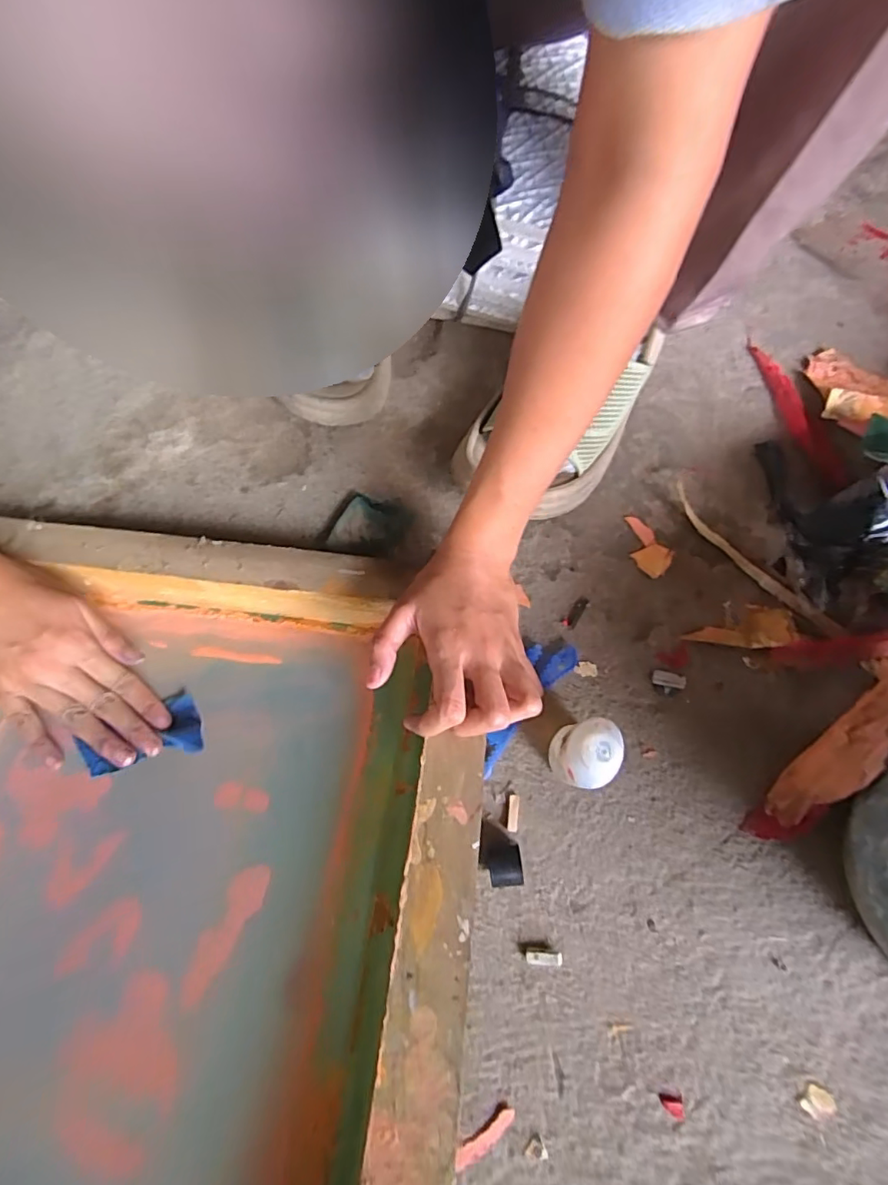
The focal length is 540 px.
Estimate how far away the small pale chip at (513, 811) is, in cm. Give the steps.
Endpoints: (514, 793), (511, 832)
True size ≈ 2.6 cm
Size in pixels = sqrt((514 - 511)^2 + (832 - 793)^2) = 39 px
Distance from the camera = focal length * true size / size in pixels = 540 * 2.6 / 39 = 36.0 cm
